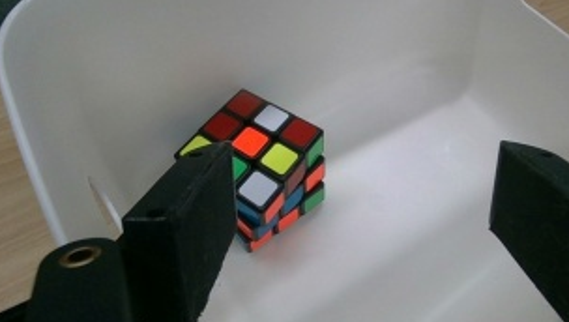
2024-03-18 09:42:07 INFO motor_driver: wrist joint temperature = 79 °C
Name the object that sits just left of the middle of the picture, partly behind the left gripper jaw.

It is a puzzle cube with coloured squares.

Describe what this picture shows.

Two black gripper jaws are held open over a white plastic bin that has a scrambled puzzle cube inside.

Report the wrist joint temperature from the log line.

79 °C

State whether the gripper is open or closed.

Open

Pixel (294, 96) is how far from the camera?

0.265 m

